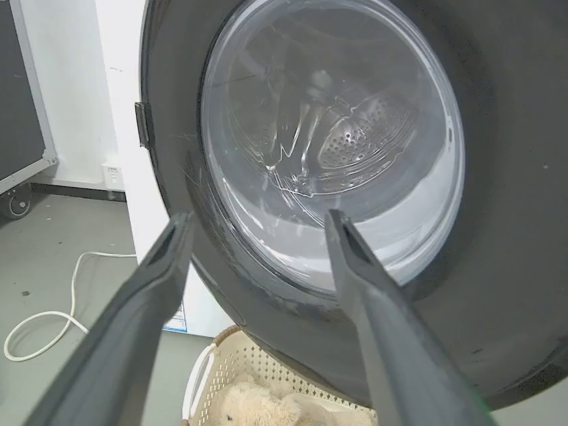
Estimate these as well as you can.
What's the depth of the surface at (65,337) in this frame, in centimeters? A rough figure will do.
67
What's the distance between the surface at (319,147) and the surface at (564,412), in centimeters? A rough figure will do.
67
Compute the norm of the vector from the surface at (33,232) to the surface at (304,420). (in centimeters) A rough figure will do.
103
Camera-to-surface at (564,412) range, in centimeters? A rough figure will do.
60
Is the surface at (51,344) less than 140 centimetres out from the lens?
yes
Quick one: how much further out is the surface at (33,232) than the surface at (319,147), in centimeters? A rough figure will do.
53
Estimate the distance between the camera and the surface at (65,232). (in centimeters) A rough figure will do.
101
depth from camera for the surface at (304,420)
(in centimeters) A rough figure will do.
45
